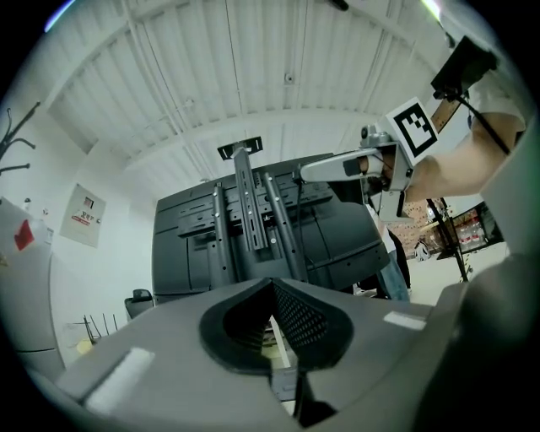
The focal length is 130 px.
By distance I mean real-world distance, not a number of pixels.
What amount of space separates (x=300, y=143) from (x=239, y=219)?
212.9cm

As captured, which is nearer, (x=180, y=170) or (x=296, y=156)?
(x=180, y=170)

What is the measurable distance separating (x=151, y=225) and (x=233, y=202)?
2.504 metres

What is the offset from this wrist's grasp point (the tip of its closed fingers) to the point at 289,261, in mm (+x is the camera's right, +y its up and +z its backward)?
(51, -78, -247)

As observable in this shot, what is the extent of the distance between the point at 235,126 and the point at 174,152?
101.6cm

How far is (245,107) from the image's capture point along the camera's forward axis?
4.208 ft

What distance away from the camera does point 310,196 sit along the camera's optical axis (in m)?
0.477

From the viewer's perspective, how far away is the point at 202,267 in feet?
1.599

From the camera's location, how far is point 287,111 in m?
1.407

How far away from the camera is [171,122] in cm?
112.9

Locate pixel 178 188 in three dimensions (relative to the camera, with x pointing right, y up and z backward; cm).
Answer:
(-179.4, 54.5, -216.9)

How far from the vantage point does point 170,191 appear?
212.9cm

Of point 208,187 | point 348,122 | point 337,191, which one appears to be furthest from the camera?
point 348,122

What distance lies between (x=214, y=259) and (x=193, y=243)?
152mm

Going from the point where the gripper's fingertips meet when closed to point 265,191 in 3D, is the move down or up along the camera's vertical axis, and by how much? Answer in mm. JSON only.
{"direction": "up", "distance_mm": 150}

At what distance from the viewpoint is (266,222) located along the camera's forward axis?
47.6 centimetres

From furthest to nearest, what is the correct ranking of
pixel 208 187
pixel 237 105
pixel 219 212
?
pixel 237 105 > pixel 208 187 > pixel 219 212

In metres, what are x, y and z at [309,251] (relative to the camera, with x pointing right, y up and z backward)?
(0.155, -0.137, -0.478)

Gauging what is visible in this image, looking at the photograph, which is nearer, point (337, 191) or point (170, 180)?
point (337, 191)

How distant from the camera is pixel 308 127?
5.747 feet

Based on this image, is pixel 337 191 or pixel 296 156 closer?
pixel 337 191

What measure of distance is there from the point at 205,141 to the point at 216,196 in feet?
5.377

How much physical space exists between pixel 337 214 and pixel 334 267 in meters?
0.229

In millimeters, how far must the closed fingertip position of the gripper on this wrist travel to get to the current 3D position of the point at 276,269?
353

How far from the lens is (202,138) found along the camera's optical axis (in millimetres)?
1355

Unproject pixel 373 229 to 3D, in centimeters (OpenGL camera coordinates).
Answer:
(47.6, -5.9, -48.9)

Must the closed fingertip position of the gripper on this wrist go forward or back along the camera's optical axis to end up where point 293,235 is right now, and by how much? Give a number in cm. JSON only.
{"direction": "forward", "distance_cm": 27.0}
